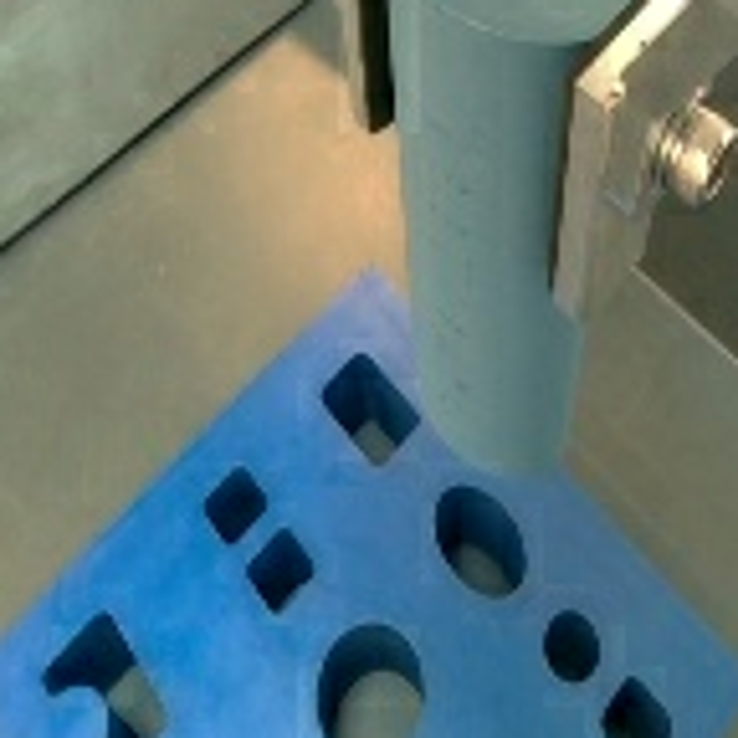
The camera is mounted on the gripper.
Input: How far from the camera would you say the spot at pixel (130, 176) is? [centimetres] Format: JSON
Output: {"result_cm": 52.2}
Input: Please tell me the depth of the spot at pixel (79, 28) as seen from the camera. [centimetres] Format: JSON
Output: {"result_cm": 51.2}
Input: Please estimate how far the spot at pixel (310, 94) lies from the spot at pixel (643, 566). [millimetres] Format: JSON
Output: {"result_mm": 328}
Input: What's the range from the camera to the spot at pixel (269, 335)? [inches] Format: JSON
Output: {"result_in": 18.1}
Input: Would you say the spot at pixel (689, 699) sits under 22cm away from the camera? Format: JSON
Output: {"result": false}
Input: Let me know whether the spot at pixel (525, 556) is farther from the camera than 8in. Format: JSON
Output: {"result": true}
